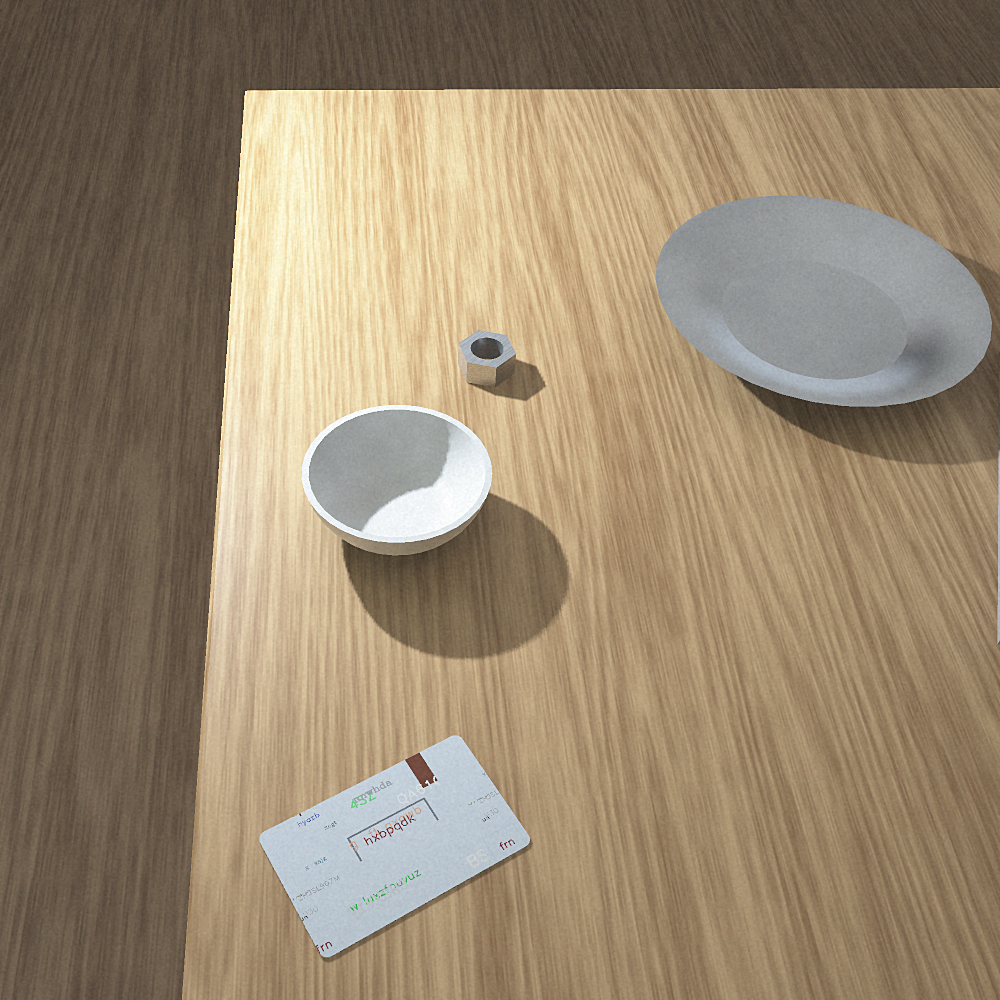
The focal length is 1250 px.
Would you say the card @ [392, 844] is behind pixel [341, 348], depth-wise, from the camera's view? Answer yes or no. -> No.
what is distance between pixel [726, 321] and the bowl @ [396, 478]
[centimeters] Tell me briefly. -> Best guess: 20.9 cm.
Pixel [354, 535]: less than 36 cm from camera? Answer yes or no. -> No.
